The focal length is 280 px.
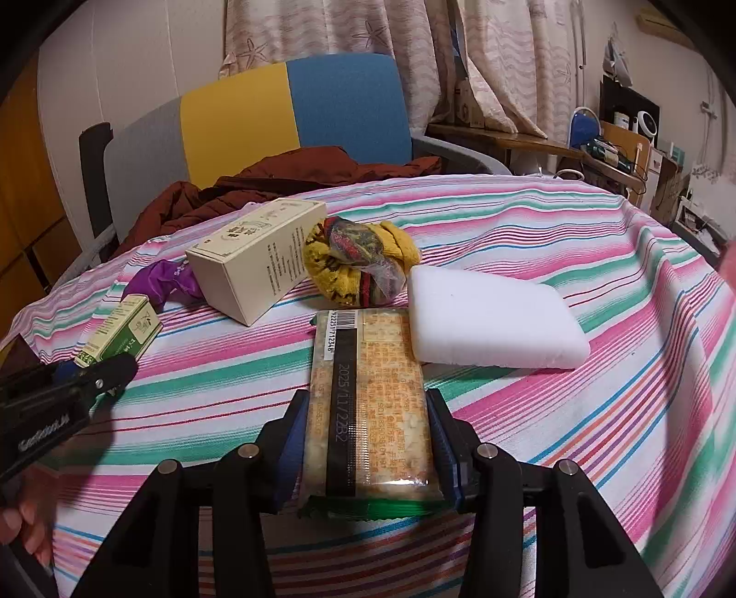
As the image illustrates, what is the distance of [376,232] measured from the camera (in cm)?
15.5

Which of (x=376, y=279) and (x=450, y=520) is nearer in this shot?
(x=450, y=520)

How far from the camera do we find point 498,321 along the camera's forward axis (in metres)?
0.119

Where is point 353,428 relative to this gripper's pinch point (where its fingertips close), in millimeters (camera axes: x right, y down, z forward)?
(-6, 2, -31)

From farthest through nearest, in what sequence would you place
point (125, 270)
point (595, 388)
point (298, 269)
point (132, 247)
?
1. point (132, 247)
2. point (125, 270)
3. point (298, 269)
4. point (595, 388)

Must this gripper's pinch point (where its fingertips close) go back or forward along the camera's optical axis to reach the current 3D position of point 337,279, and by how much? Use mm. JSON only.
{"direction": "forward", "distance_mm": 28}

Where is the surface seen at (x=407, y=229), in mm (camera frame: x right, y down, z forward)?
(38, -85, 250)

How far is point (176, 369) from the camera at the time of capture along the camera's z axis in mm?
146

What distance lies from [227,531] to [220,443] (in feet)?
0.247

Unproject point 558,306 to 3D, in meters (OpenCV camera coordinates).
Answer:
(0.107, -0.009, 0.132)

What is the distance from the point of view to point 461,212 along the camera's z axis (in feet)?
0.905

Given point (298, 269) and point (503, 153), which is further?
point (503, 153)

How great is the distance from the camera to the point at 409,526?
82 mm

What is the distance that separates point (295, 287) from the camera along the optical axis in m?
0.197

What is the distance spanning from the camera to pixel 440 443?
3.41 inches

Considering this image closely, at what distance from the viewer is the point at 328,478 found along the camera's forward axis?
0.085 metres

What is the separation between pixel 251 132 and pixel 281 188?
1.548 feet

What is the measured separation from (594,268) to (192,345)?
1.074 feet

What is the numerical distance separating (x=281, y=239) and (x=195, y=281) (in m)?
0.071

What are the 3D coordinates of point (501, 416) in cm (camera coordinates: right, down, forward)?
(6.0, 4.2, 11.1)

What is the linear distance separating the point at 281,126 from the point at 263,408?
880 mm

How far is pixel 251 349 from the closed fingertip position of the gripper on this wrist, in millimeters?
76

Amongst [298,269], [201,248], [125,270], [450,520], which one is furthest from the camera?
[125,270]

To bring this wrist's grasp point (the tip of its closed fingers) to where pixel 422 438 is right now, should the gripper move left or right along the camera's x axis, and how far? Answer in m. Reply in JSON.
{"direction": "right", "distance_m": 0.019}

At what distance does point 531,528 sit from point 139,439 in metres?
0.193

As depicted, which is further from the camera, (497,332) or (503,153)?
(503,153)

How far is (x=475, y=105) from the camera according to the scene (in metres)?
0.787
